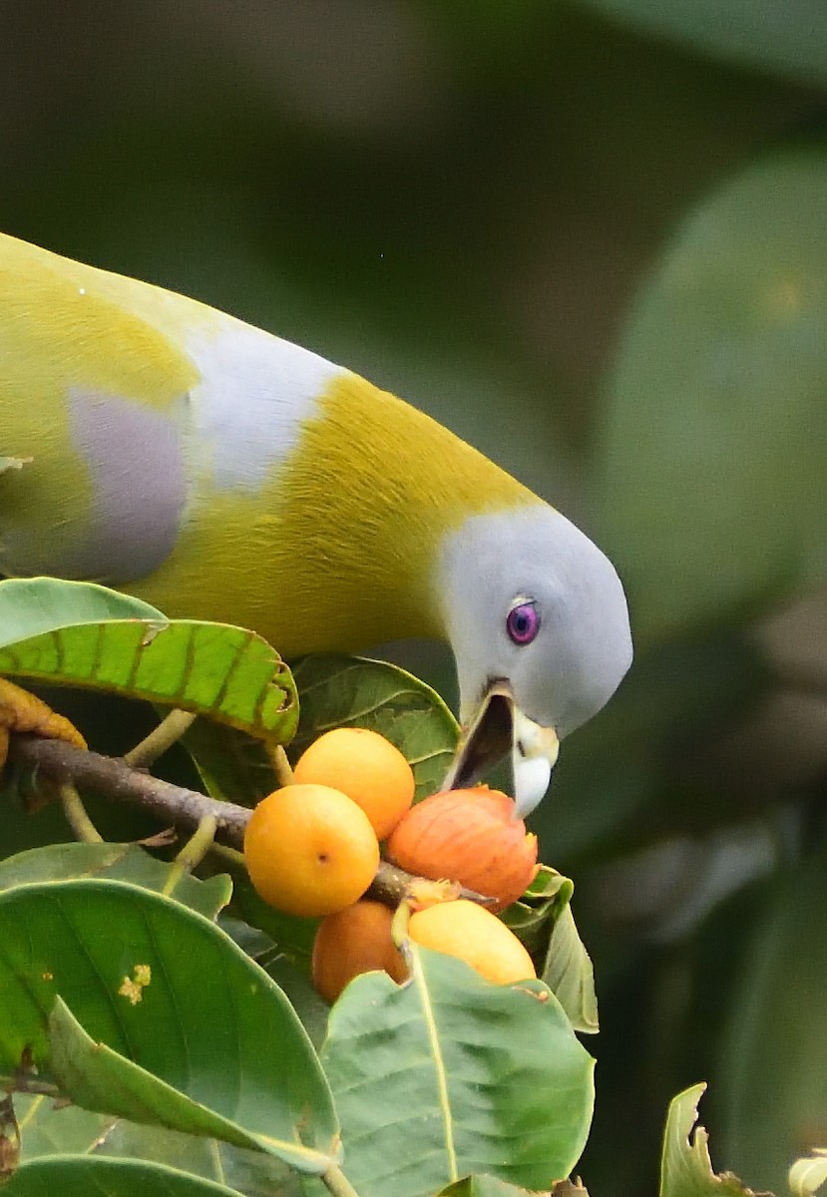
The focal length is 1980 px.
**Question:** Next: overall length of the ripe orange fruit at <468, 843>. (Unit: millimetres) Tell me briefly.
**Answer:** Approximately 24 mm.

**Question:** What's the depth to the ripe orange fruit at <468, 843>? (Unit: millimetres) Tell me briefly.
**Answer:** Depth: 328 mm.

